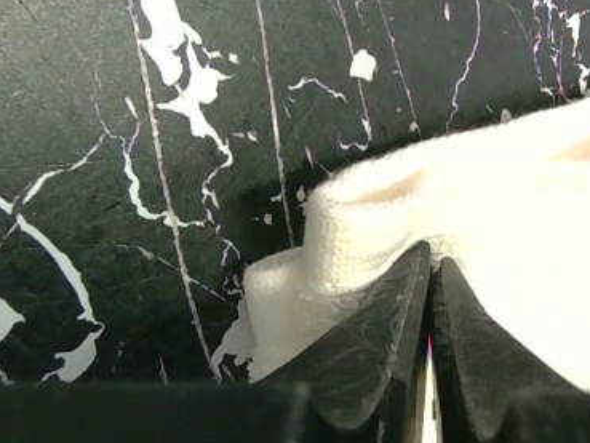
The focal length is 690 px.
The z-distance from the camera to the surface at (517, 200) is 16.2 cm.
When the surface at (34, 360) and the surface at (549, 48) are compared by camera distance, the farther is the surface at (549, 48).
Measured point to point, the surface at (517, 200) and the surface at (282, 339) are 6.9 cm apart.
From the lens, the surface at (8, 370) is about 11.0 cm away.
From the surface at (8, 370) to the surface at (549, 48) it is 13.8 cm.
Looking at the surface at (571, 189) and the surface at (334, 227), what sits nearer the lens is the surface at (334, 227).
From the viewpoint of this photo, the surface at (282, 339) is 13.2 cm away.
Taking depth into account, the surface at (334, 227) and the surface at (34, 360) are 5.1 cm apart.
